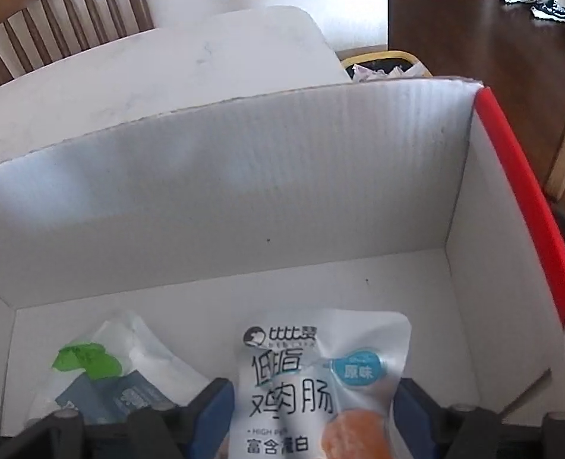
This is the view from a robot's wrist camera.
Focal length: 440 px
**Question:** The surface at 393,91 and the surface at 179,5: which one is nearer to the camera? Reply in plain English.
**Answer:** It looks like the surface at 393,91 is nearer.

**Question:** How far does the surface at 106,351 lie from the point of view of this shot? A rough figure will do. Reply in plain English.
**Answer:** The depth is 0.18m.

**Question:** Quick one: depth of the surface at 524,116? A rough figure will do. Reply in plain English.
**Answer:** Depth: 1.41m.

**Question:** How far does the camera sit from the surface at 2,89? A rough figure will do. Reply in plain English.
**Answer:** I'd say 0.46m.

